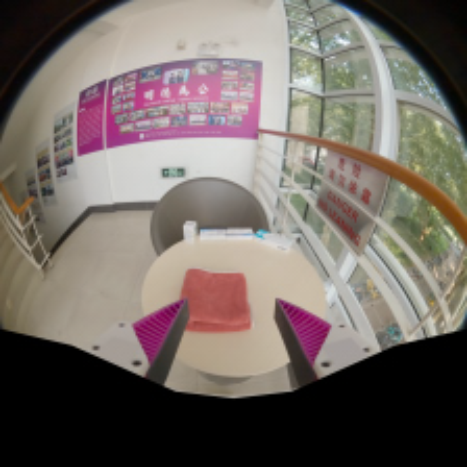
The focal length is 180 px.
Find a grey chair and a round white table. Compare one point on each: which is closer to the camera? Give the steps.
Grey chair: pixel (207, 207), depth ≈ 135.0 cm
Round white table: pixel (167, 272), depth ≈ 57.7 cm
Depths: 57.7 < 135.0
Answer: round white table
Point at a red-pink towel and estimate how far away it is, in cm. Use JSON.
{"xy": [215, 301], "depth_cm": 45.3}
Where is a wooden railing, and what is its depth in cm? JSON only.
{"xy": [374, 159], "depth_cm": 40.6}
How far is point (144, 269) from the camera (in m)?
1.576
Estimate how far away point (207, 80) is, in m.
1.655
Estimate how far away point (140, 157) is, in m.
2.181
